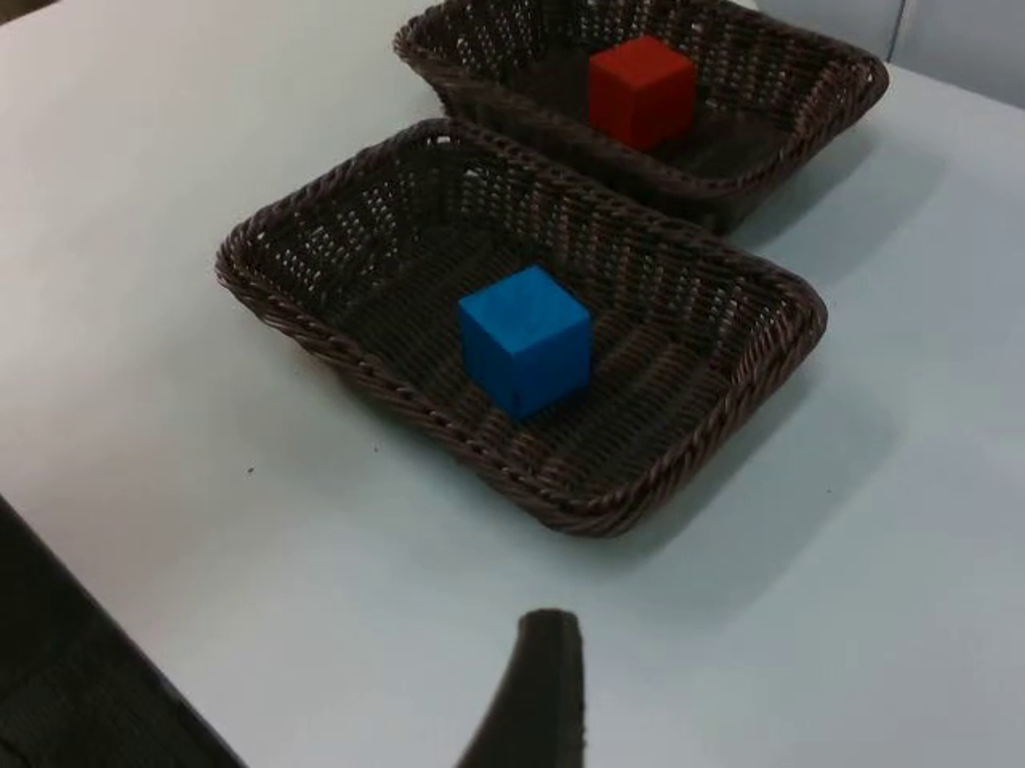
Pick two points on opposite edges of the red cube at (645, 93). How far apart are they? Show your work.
Physical span ≈ 6.9 cm
Edges: (590, 93), (695, 93)
Apparent span = 695 - 590 = 105 px
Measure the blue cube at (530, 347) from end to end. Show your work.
Physical span ≈ 6.8 cm
Edges: (498, 282), (557, 400)
Apparent span = sqrt((557 - 498)^2 + (400 - 282)^2) = 132 px
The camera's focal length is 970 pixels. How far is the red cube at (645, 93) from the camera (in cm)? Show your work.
Depth = focal length * physical span / apparent span = 970 * 6.9 / 105 = 63.7 cm
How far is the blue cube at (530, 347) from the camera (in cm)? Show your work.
Depth = focal length * physical span / apparent span = 970 * 6.8 / 132 = 50.0 cm
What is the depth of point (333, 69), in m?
0.78
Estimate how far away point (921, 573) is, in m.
0.45
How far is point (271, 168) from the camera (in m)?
0.69
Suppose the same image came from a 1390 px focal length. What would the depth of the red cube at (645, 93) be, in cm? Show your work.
Depth = focal length * physical span / apparent span = 1390 * 6.9 / 105 = 91.3 cm
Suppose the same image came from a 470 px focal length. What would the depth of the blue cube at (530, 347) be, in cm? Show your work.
Depth = focal length * physical span / apparent span = 470 * 6.8 / 132 = 24.2 cm
